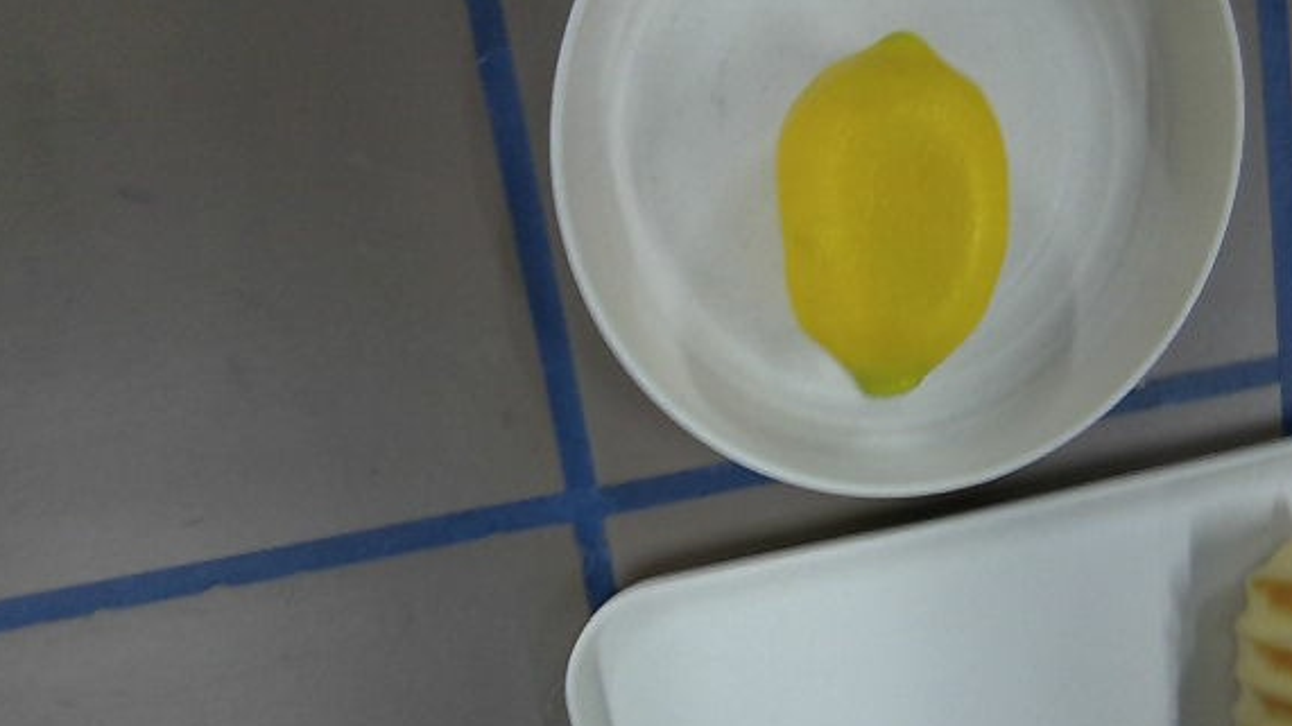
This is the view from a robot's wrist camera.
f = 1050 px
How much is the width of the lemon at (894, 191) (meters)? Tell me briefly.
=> For the lemon at (894, 191), the width is 0.056 m.
